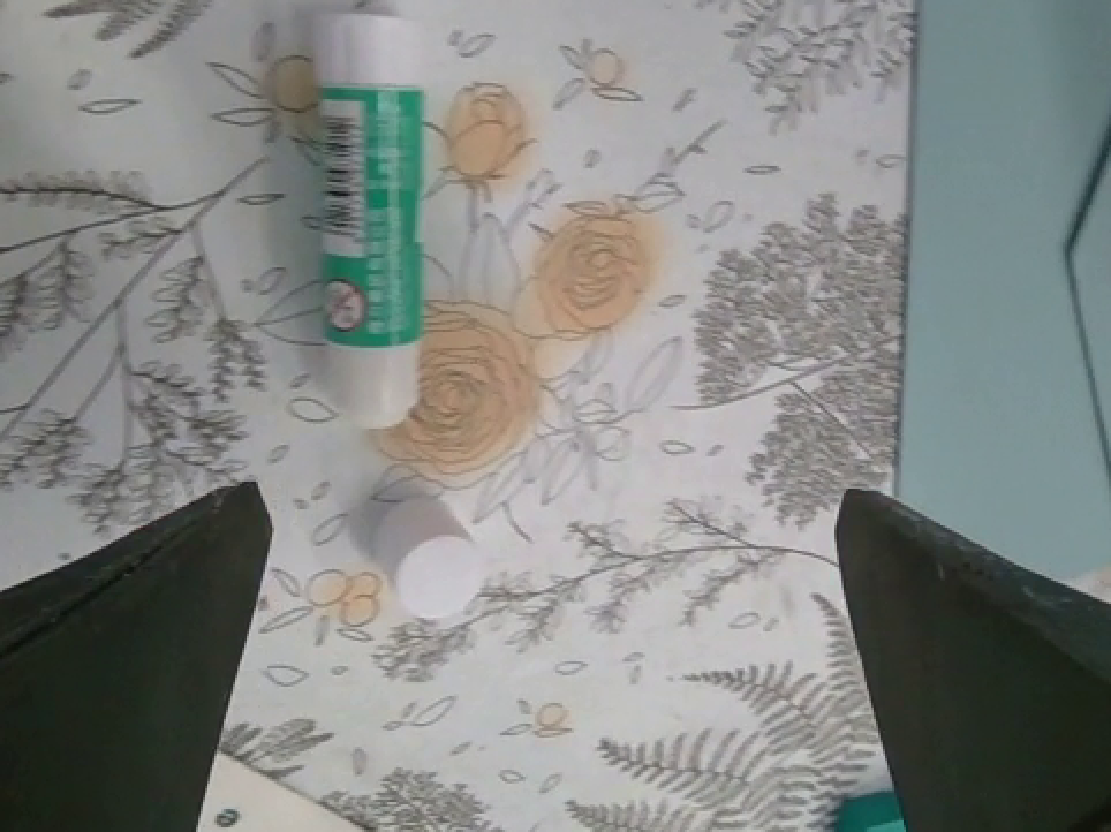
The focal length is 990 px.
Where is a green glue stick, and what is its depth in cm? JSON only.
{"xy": [367, 44], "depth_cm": 17.3}
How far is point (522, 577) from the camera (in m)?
0.24
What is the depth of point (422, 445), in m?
0.22
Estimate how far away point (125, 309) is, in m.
0.19
